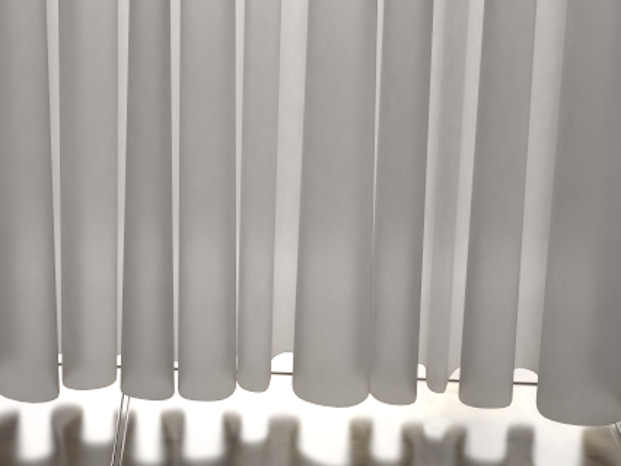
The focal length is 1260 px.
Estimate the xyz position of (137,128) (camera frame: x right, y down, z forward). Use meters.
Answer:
(-0.11, -0.06, 0.82)

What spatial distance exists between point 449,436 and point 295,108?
0.24 m

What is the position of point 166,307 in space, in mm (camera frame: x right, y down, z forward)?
(-96, 48, 883)

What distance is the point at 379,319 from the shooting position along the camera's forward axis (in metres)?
0.91

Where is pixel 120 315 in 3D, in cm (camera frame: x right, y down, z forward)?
(-14, 6, 94)

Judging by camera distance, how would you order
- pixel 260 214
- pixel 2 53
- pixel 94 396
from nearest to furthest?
pixel 2 53
pixel 260 214
pixel 94 396

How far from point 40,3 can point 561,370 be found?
42cm

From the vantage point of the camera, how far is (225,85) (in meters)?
0.82

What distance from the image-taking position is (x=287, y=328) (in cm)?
96

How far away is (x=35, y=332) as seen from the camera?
880 millimetres

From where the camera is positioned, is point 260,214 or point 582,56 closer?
point 582,56

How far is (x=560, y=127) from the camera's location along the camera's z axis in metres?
0.84

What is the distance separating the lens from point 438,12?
2.77ft

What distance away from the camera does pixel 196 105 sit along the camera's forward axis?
0.82 meters

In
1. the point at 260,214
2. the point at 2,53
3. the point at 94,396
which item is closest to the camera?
the point at 2,53

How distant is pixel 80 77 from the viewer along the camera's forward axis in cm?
81

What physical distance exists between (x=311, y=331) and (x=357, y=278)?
2.0 inches

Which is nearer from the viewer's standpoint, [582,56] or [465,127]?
[582,56]

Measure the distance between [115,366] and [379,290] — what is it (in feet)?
0.62

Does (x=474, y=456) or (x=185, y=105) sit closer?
(x=185, y=105)

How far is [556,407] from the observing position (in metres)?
0.92

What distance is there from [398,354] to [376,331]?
0.07 ft

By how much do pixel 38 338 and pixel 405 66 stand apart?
0.31 m
